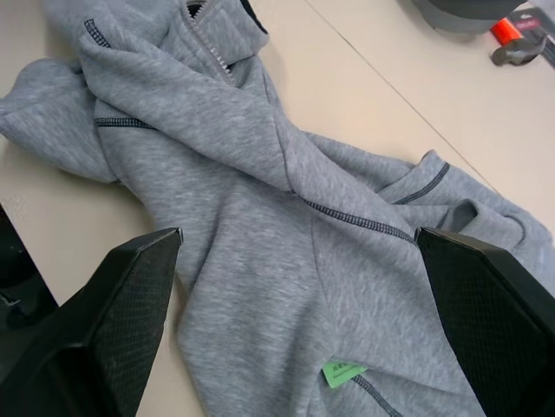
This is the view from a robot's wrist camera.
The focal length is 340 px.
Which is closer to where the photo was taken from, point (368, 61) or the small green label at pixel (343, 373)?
The small green label at pixel (343, 373).
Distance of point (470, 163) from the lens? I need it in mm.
Approximately 374 mm.
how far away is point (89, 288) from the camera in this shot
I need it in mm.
Approximately 64 mm.
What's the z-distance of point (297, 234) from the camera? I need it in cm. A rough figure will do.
Approximately 23 cm.
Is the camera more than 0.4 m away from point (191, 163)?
No.
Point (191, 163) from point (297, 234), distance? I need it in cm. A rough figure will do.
Approximately 8 cm.
